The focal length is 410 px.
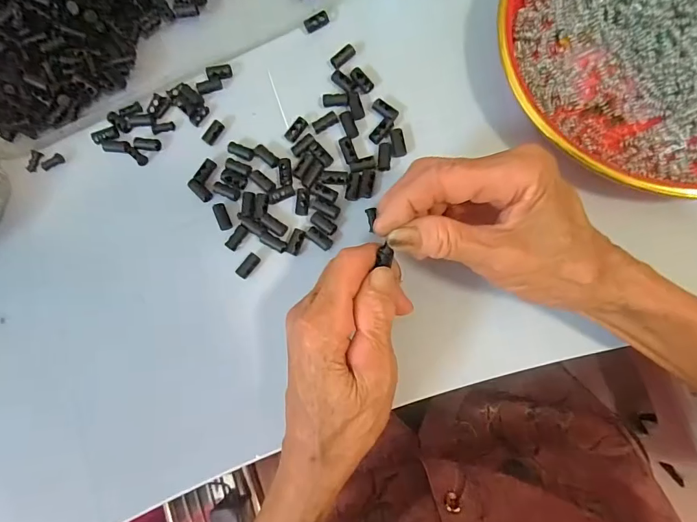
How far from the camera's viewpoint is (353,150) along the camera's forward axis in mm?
286

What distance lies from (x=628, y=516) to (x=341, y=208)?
0.319 m

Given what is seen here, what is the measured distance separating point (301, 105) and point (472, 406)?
0.312 meters

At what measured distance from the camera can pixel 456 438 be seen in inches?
14.86

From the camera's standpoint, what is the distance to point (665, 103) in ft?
0.854

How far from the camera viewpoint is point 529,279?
198 millimetres

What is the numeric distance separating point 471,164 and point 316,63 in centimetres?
16.9

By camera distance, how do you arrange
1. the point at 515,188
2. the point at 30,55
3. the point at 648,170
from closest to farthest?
the point at 515,188
the point at 648,170
the point at 30,55

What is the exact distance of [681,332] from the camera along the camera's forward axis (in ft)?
0.686

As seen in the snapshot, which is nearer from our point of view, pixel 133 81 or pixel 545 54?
pixel 545 54

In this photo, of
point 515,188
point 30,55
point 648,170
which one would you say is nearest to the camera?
point 515,188

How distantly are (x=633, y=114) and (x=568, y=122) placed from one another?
39mm

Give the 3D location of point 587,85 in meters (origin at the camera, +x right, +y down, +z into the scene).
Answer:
(0.155, -0.115, 0.273)

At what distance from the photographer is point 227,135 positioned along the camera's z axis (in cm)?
30.0

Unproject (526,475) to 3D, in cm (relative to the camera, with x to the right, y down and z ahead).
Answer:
(14.7, 17.7, 34.4)

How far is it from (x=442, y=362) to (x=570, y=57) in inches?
8.55

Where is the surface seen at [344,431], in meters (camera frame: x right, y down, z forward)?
(-0.002, 0.084, 0.202)

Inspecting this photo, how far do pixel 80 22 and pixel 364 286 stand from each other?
29.2 cm

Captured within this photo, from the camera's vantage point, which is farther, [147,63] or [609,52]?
[147,63]

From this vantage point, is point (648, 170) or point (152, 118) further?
point (152, 118)

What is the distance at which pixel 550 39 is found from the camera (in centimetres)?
27.8

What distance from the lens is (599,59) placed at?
0.272m

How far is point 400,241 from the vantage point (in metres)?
0.211
